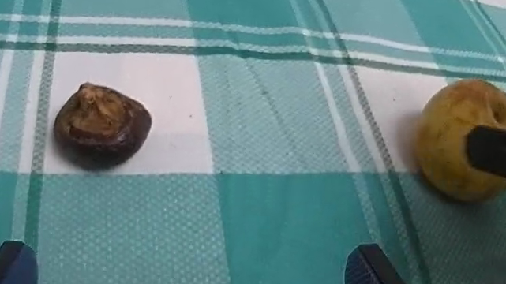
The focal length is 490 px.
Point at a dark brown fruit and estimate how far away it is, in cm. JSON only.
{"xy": [99, 126], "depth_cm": 19.8}
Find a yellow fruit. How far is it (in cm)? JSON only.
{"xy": [463, 105], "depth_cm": 20.8}
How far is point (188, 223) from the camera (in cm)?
20.1
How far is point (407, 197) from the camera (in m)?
0.226
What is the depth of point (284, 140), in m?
0.237
